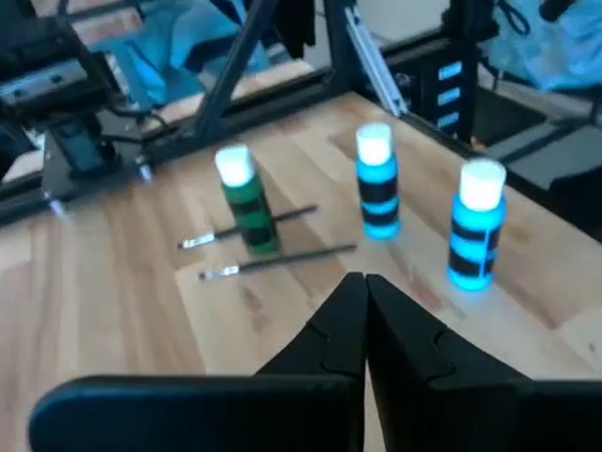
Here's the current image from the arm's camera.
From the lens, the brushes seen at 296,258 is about 36.2 centimetres away.
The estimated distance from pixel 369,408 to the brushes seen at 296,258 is 14.8 centimetres.
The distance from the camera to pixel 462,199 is 25.9 centimetres.
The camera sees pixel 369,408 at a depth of 25.3 centimetres.
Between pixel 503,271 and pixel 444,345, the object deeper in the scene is pixel 503,271.
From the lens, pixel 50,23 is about 22.0 centimetres away.
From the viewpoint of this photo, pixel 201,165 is 51.8 centimetres away.
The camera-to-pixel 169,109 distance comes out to 64.3 centimetres.
